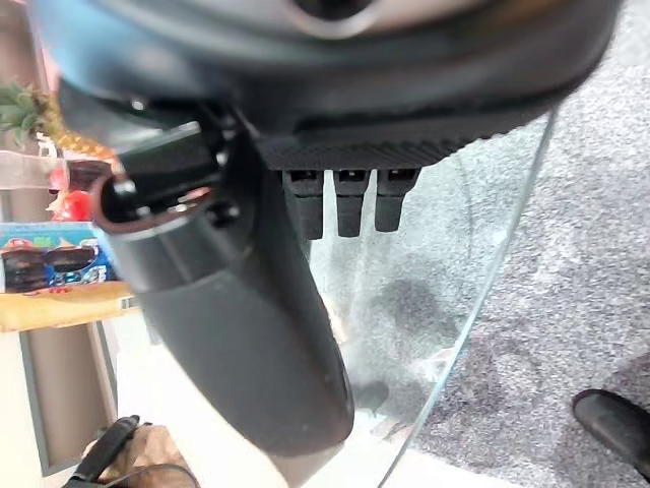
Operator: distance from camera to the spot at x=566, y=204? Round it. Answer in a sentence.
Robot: That's 0.45 m.
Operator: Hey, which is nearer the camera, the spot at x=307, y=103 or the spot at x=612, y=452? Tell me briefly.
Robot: Should be the spot at x=307, y=103.
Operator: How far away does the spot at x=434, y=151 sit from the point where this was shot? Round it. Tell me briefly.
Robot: Estimated at 0.07 m.
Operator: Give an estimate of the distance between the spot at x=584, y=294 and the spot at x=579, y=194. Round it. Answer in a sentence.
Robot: It comes to 0.14 m.
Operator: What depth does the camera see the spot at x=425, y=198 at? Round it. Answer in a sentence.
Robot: That's 0.60 m.
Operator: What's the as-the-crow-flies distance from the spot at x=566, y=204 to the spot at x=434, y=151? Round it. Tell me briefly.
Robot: Straight line: 0.51 m.
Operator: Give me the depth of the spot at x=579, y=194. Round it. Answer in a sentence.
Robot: Its depth is about 0.44 m.
